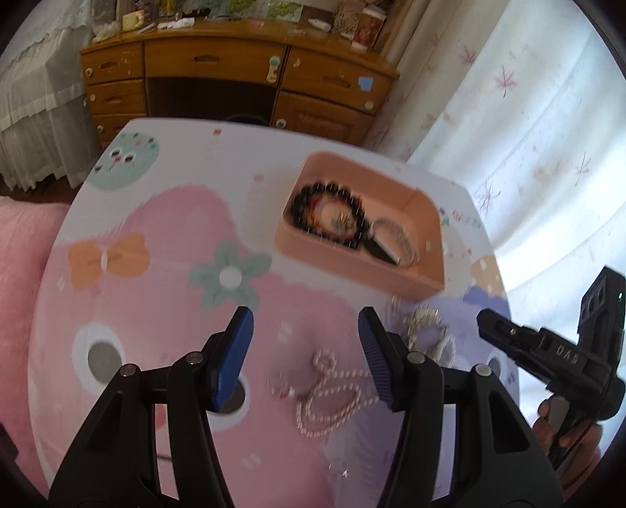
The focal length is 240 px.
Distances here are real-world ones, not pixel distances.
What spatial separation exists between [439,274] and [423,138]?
381 mm

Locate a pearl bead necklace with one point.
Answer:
[332,395]

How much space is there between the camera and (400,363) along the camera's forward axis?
0.073 meters

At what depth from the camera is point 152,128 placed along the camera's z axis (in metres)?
0.287

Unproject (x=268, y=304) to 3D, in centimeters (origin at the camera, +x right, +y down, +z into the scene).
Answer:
(-3.5, 5.4, 21.3)

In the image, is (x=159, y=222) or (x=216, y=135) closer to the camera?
(x=159, y=222)

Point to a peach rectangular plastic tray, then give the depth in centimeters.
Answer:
(391,274), 21.6 centimeters

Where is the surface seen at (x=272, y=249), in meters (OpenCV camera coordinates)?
(-0.035, 0.004, 0.242)

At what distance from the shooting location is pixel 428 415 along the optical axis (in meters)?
0.047

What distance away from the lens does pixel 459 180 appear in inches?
18.00

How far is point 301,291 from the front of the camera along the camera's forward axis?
8.96 inches

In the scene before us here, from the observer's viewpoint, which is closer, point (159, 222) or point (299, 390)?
point (299, 390)

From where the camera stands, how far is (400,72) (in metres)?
0.596

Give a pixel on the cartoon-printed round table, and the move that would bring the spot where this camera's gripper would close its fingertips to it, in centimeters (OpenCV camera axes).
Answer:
[164,249], offset (-14.2, -3.0, 7.9)

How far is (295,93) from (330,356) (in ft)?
2.490

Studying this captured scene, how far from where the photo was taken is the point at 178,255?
0.211 m

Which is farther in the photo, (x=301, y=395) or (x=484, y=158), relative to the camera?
(x=484, y=158)

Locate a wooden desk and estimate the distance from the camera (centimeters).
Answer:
[234, 66], 57.6 centimeters

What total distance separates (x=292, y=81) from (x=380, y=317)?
0.721 meters

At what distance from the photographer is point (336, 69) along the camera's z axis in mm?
586

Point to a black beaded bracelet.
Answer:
(332, 208)

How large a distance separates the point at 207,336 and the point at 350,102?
777 mm
